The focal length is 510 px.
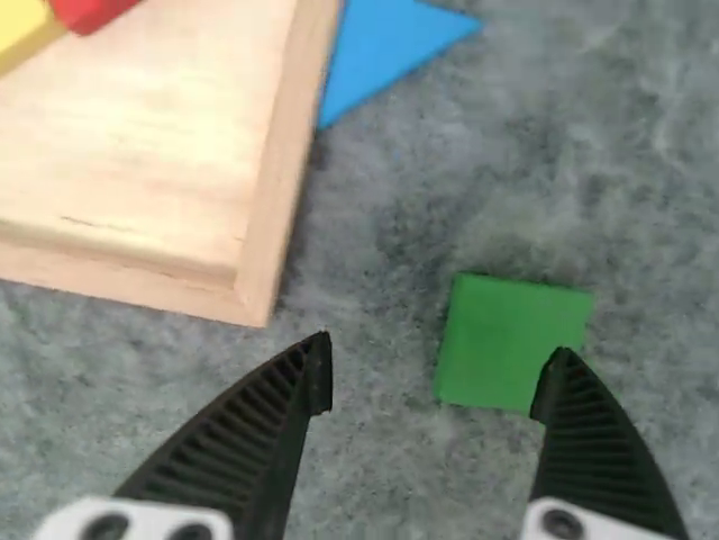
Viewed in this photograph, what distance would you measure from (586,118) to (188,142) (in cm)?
10.4

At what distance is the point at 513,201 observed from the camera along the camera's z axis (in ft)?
0.46

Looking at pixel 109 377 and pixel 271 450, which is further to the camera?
pixel 109 377

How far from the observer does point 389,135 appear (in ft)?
0.44

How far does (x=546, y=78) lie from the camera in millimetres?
133

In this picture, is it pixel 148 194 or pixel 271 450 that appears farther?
pixel 148 194

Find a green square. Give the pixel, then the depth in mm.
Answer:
(511, 341), 134 mm

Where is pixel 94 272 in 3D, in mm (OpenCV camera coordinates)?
(-66, 2, 130)

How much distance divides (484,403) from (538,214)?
53 mm

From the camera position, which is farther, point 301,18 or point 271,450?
point 301,18

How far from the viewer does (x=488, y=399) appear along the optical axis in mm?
137

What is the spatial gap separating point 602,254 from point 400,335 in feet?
0.20

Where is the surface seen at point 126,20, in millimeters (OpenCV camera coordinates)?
(-55, -59, 124)

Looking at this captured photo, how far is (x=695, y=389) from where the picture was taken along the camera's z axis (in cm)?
15.2

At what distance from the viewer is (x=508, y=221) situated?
140mm

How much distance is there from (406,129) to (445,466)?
0.10 metres

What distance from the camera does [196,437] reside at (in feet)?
0.29

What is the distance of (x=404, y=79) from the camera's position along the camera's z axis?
0.13 m
